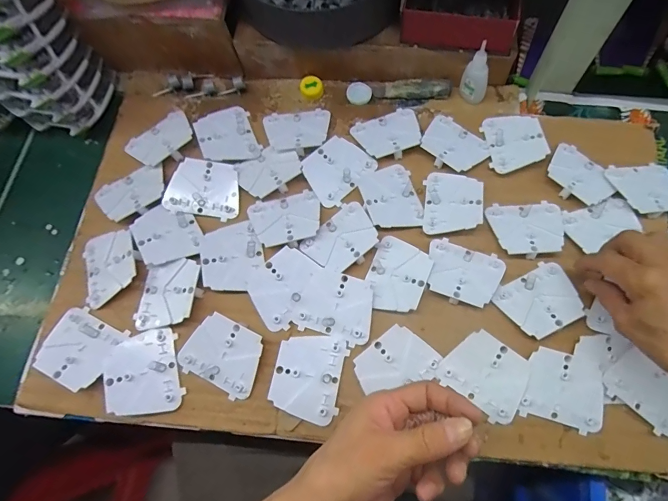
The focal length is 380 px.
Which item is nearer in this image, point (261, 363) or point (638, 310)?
point (638, 310)

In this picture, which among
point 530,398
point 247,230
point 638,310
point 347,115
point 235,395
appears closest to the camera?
point 638,310

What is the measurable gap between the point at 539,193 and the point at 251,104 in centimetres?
38.0

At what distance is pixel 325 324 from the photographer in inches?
15.57

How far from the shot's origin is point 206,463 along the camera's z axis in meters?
0.503

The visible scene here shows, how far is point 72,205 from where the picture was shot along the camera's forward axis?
19.52 inches

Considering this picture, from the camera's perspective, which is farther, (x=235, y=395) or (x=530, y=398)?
(x=235, y=395)

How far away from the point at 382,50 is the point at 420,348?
35.9 centimetres

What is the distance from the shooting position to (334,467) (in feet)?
0.818

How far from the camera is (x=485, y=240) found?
1.334ft

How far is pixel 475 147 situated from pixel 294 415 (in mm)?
360

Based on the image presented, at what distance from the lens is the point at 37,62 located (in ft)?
1.465

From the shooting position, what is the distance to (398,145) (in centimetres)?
44.7

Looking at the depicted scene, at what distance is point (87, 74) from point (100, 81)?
20mm

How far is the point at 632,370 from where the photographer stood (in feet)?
1.095

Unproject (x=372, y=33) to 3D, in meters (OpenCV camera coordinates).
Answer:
(0.048, -0.261, 0.451)

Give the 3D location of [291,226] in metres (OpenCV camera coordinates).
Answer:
(-0.046, -0.027, 0.432)

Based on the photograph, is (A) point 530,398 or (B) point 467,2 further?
(B) point 467,2

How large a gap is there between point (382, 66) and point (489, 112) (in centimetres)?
15.1

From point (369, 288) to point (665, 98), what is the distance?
473 mm

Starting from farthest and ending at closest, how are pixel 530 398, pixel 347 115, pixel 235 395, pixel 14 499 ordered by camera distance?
1. pixel 14 499
2. pixel 347 115
3. pixel 235 395
4. pixel 530 398

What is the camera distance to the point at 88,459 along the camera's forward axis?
0.719 metres

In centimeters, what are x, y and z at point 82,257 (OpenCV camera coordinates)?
(-27.9, 0.8, 45.7)
